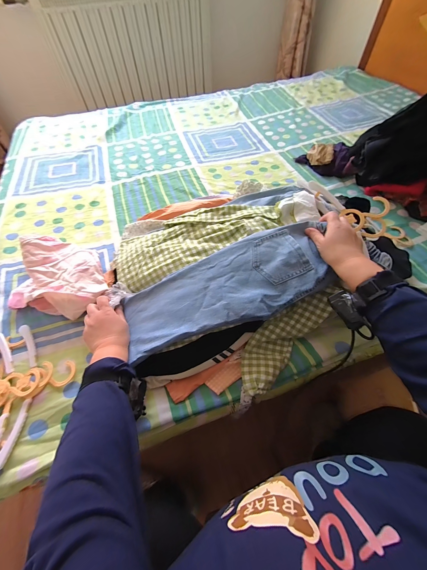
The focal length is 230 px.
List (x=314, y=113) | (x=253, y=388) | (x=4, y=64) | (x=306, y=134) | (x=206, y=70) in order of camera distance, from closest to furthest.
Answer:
(x=253, y=388) → (x=306, y=134) → (x=314, y=113) → (x=4, y=64) → (x=206, y=70)

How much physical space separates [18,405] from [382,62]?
223.4 cm

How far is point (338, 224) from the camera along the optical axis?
47.2 cm

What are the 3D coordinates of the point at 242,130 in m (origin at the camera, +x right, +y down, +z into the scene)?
(0.133, -0.715, 1.062)

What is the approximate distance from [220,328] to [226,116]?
1.13m

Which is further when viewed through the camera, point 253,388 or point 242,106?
point 242,106

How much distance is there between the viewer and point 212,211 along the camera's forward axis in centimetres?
60.0

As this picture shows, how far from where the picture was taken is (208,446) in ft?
2.47

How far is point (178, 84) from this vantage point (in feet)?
5.48

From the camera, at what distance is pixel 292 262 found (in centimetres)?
46.9

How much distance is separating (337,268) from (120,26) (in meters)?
1.92

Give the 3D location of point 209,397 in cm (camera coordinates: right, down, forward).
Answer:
(-0.7, 21.8, 44.4)

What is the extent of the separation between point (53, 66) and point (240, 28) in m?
1.24

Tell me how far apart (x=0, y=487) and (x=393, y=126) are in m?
1.20

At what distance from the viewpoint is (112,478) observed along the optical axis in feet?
0.84

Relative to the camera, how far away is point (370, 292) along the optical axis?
379 mm

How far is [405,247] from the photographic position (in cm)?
62.9

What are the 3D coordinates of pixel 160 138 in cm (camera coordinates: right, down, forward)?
(-23.5, -65.1, 101.9)

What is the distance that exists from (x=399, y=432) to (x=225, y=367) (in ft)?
1.44

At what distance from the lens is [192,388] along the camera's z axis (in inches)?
17.73

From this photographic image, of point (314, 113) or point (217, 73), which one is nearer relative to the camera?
point (314, 113)

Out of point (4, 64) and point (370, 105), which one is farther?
point (4, 64)

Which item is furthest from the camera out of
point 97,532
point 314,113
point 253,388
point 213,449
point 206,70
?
point 206,70
